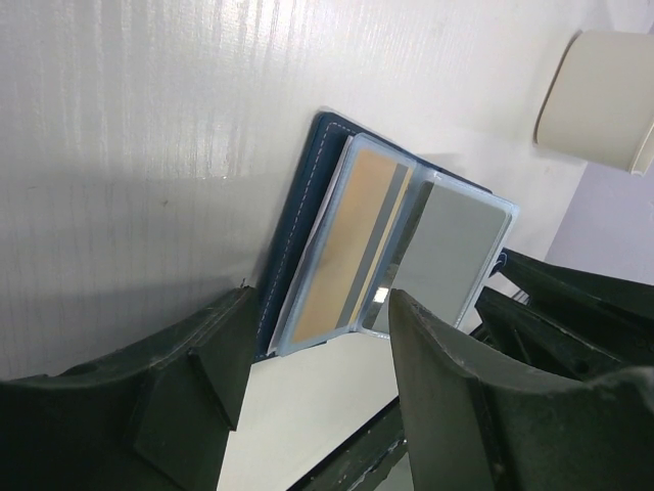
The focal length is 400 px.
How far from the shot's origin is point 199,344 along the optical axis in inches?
3.58

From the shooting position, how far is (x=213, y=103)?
10.9 cm

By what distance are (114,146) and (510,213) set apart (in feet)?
0.674

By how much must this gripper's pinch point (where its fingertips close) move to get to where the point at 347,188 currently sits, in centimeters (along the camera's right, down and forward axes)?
(1.2, -4.0, 1.6)

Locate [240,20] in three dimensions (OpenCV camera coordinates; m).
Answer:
(-0.024, -0.060, 0.105)

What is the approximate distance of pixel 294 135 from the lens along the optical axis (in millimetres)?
136

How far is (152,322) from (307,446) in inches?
7.09

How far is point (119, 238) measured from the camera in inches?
4.08

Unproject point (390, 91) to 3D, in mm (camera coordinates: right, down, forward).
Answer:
(26, -65, 167)

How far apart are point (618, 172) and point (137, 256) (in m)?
0.792

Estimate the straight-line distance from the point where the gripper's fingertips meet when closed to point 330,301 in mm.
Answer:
43

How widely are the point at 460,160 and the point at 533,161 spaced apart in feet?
0.585

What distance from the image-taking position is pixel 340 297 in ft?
0.646

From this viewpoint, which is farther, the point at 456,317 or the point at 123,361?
the point at 456,317

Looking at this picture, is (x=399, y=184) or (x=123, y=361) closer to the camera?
(x=123, y=361)

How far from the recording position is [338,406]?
27.2 centimetres

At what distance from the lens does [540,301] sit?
28.0cm

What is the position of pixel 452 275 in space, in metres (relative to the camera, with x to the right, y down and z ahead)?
(0.071, 0.017, 0.230)

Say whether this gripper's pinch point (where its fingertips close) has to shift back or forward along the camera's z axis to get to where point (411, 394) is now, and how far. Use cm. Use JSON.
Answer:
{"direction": "back", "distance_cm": 4.8}

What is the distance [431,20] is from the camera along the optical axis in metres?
0.169

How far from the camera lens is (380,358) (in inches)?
11.50

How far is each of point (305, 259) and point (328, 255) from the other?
0.014m

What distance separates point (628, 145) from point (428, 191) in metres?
0.202

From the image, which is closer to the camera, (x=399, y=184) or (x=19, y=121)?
(x=19, y=121)

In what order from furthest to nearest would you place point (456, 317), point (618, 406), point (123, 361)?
point (456, 317), point (123, 361), point (618, 406)

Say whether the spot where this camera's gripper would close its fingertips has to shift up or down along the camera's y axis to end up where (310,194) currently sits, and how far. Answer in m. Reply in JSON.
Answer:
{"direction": "up", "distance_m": 0.036}

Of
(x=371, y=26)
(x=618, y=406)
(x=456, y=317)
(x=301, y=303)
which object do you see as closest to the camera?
(x=618, y=406)
